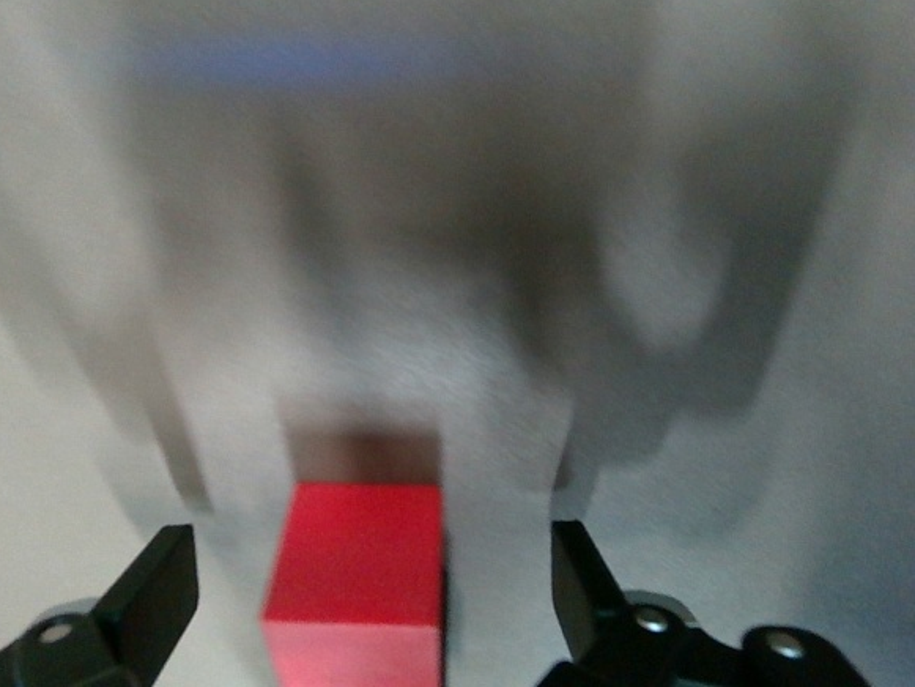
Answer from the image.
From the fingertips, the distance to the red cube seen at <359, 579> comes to 3.0 centimeters.
